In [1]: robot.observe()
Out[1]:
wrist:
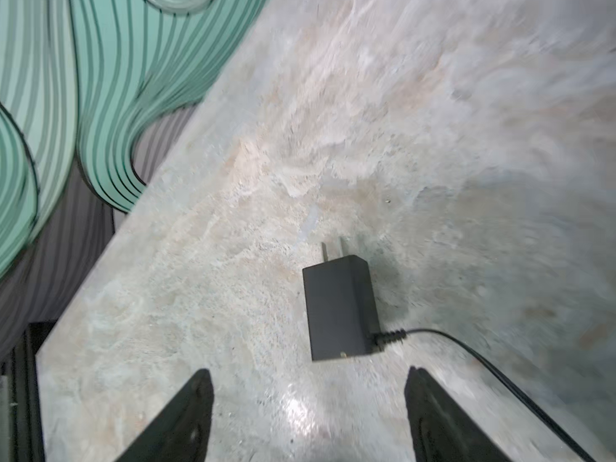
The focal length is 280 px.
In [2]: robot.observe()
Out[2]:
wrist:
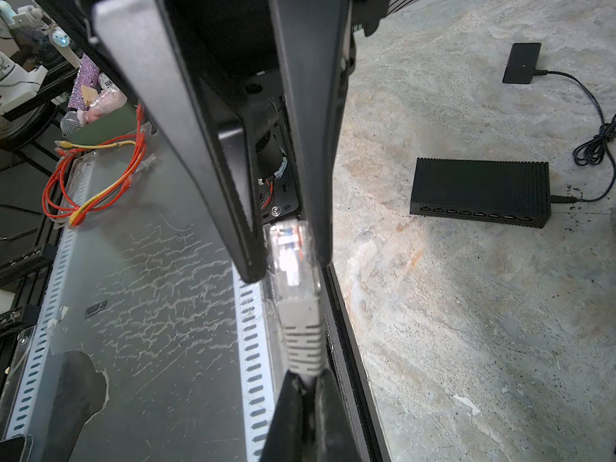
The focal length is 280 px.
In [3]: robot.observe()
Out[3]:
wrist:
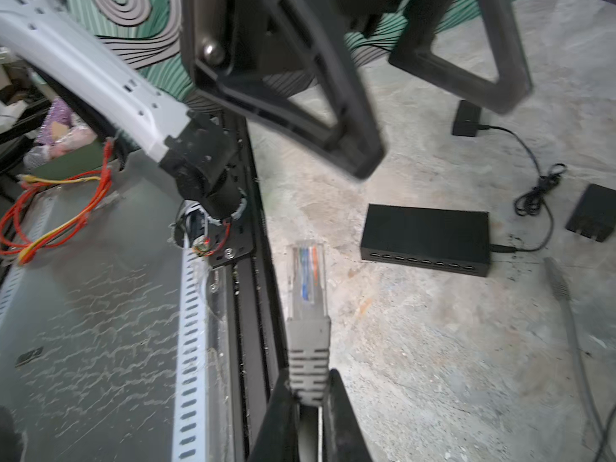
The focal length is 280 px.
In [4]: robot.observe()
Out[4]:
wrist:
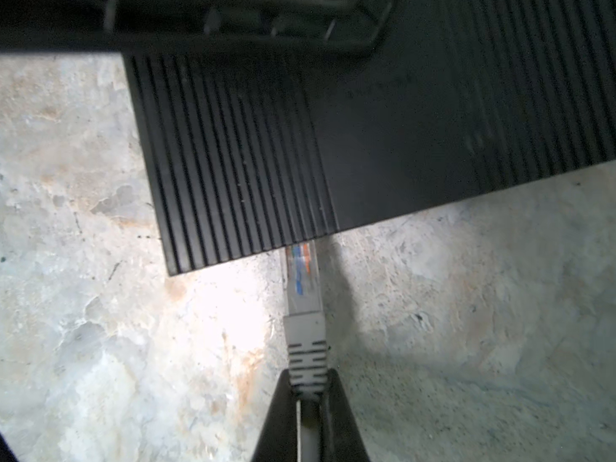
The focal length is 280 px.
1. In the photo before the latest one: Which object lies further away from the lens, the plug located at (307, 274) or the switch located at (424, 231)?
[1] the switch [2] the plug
1
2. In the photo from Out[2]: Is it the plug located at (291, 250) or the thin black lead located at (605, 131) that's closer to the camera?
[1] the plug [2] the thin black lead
1
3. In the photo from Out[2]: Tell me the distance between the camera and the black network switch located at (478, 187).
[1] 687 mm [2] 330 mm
2
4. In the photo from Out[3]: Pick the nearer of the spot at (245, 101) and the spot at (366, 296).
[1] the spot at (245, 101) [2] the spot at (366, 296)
1
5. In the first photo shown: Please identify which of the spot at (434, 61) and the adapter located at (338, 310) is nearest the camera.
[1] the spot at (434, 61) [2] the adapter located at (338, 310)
2
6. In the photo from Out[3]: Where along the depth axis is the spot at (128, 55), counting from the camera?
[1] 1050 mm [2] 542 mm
2
